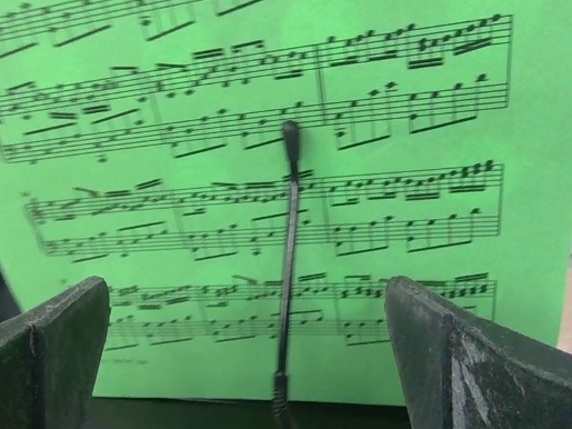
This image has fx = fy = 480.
Guess how far the spot at (x=477, y=302) is from the lens. Answer in cm. Reply in plain English. About 17.7 cm from the camera.
Work out how far the spot at (x=3, y=375) is from the camera's viewpoint. Answer in cm. Reply in plain English. About 8.2 cm from the camera.
Give the depth of the spot at (x=498, y=398) relative to the camera. Answer in cm. Reply in plain English. 8.4 cm or so.
What's the distance to the spot at (x=123, y=365) from the camera position? Answer in cm. Reply in plain English. Close to 20.9 cm.
How far does the spot at (x=88, y=385) lie from the point of view of this shot? Answer in cm. Reply in plain English. I'd say 12.4 cm.
